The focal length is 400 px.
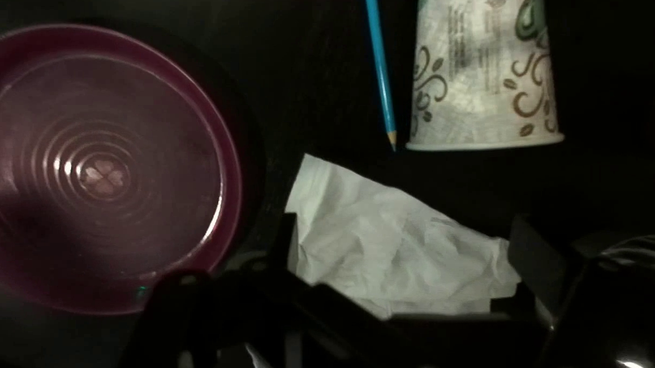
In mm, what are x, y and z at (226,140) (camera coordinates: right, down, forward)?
(-64, -28, 252)

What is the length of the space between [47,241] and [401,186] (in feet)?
0.828

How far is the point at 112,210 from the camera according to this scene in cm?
27.3

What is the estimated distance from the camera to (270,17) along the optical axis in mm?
253

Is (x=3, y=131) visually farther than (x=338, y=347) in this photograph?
Yes

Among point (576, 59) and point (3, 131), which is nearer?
point (3, 131)

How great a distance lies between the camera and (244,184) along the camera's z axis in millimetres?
259

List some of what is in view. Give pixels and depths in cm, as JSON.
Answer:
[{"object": "cup", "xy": [481, 73], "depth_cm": 20.8}]

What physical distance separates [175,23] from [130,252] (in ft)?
0.522

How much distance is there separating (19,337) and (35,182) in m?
0.127

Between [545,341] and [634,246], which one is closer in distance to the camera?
[545,341]

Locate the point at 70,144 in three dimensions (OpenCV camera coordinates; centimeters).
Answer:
(-16.8, -2.6, 25.9)

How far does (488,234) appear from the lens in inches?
12.21

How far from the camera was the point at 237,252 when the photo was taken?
0.967ft

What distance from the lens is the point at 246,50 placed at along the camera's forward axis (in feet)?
0.845

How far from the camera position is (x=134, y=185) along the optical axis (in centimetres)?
27.0

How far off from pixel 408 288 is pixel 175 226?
175 mm

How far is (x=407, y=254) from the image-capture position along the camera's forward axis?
294mm
